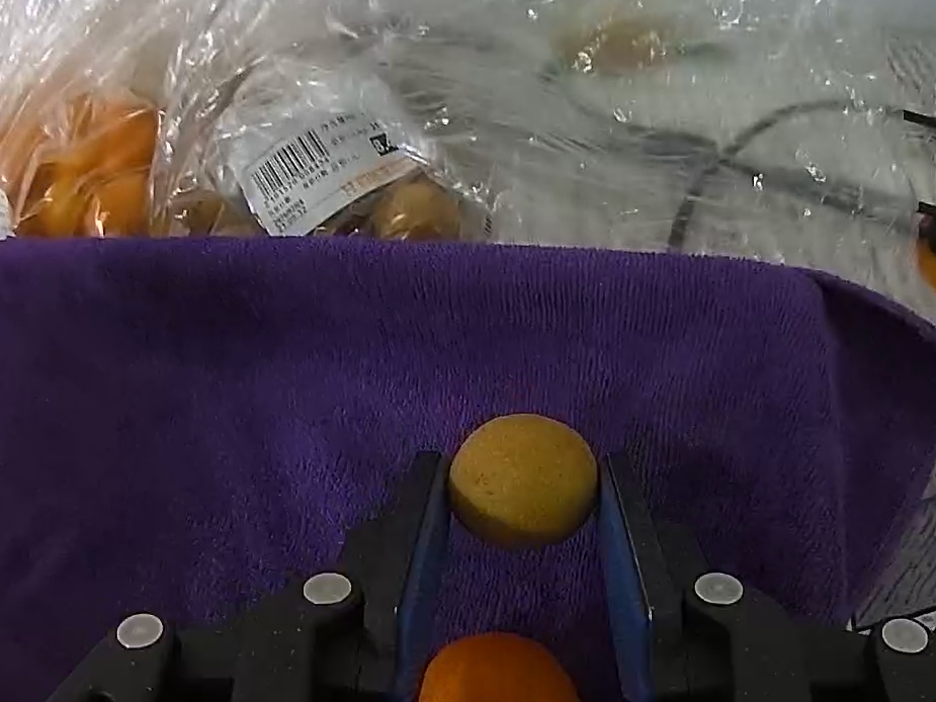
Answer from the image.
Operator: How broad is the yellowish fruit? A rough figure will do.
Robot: 26 mm
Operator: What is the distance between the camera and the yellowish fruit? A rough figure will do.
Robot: 104 mm
